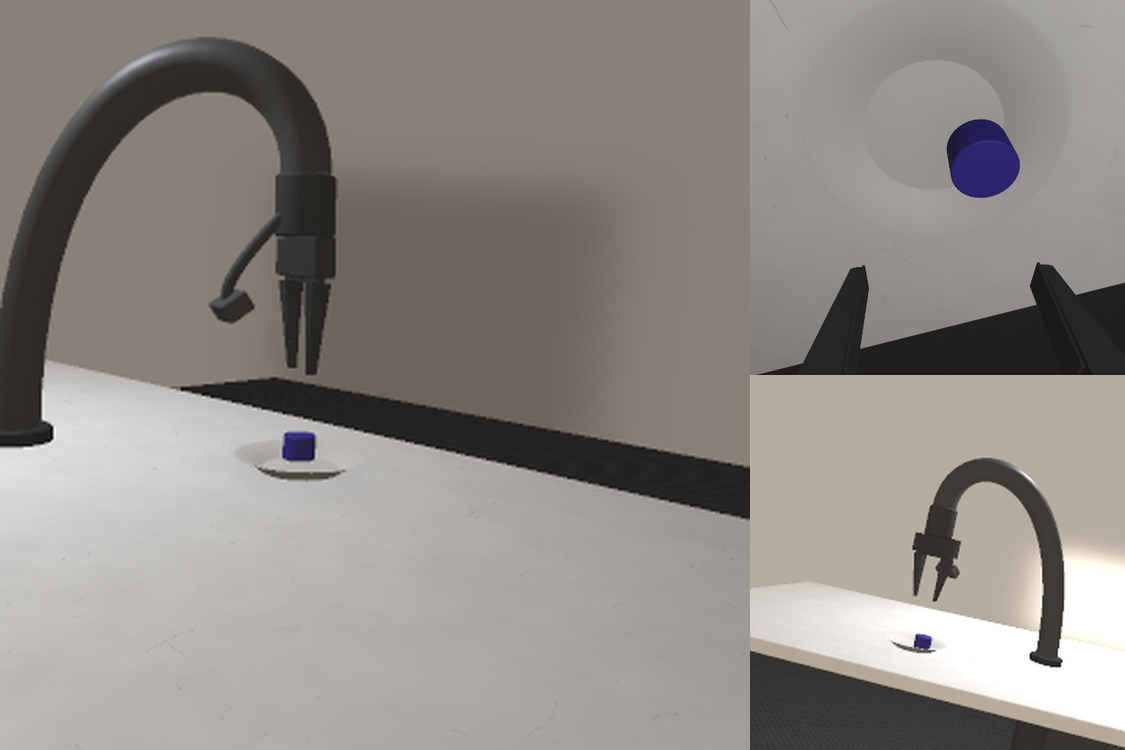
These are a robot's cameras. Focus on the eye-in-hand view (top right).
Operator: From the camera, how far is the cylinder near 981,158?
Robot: It's 0.180 meters away.
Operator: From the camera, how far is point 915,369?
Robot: It's 2.265 meters away.
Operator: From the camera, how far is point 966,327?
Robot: It's 1.937 meters away.
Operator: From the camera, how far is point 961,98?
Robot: It's 0.192 meters away.
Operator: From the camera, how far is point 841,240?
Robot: It's 0.265 meters away.
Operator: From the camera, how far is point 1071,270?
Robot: It's 0.307 meters away.
